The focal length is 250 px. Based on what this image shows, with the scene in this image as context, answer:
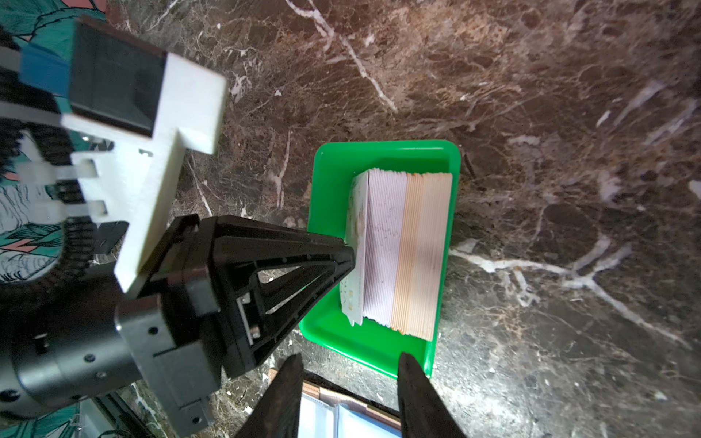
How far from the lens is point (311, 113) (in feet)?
0.74

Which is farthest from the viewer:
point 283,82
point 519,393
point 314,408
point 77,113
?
point 283,82

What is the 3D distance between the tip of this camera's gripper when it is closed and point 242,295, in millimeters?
57

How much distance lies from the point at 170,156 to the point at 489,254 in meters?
0.18

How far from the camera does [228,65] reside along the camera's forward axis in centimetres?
28.2

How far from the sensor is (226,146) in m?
0.28

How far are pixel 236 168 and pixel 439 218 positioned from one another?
23.4 cm

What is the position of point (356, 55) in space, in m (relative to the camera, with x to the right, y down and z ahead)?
(0.007, -0.133, 0.203)

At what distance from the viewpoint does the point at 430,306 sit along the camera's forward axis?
0.434 feet

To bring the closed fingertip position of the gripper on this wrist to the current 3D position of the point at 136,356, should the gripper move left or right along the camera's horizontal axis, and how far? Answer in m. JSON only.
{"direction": "left", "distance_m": 0.071}

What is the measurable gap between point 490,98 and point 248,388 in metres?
0.33

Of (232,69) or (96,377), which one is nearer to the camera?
(96,377)

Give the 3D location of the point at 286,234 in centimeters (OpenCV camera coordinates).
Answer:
(-3.8, 0.4, 15.2)

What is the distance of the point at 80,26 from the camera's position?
79mm

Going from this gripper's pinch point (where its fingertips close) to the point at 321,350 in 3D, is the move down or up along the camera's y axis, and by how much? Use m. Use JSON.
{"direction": "down", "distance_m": 0.054}

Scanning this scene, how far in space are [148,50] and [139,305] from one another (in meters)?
0.08

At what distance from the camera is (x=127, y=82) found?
0.09 metres

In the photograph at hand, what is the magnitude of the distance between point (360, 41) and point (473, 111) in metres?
0.11

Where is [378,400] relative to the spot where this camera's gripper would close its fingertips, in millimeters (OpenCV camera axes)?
(25, 79, 102)

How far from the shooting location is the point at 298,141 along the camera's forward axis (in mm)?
233

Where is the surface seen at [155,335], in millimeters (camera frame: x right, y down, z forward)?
(-66, 35, 84)

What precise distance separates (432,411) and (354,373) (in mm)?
159

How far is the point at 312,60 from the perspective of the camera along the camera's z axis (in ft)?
0.74

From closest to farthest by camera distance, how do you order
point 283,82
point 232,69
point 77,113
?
point 77,113 → point 283,82 → point 232,69

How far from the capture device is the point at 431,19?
0.17 metres

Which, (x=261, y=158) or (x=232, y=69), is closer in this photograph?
(x=261, y=158)
